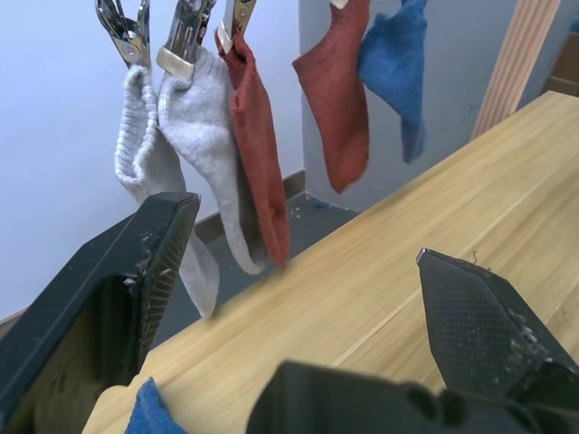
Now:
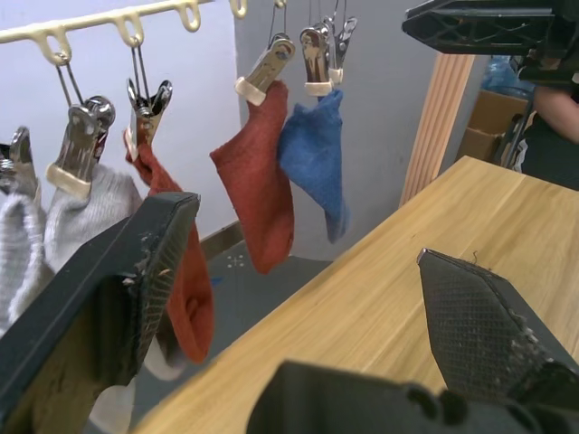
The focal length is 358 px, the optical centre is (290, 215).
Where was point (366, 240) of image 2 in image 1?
[435, 170]
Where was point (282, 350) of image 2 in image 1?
[349, 261]
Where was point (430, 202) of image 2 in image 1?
[506, 135]
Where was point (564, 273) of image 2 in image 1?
out of view
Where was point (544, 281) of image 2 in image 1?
out of view
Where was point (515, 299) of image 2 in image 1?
on the gripper
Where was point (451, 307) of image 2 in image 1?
on the gripper
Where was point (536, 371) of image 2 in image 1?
on the gripper
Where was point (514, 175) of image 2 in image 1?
out of view
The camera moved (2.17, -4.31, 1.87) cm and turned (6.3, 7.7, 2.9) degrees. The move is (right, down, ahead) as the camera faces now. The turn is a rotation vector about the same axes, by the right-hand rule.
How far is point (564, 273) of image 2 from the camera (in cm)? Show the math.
Match in image 1: out of view, so can't triangulate
Estimated depth ≈ 32.3 cm
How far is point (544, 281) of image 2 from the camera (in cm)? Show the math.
Match in image 1: out of view, so can't triangulate
Estimated depth ≈ 32.0 cm
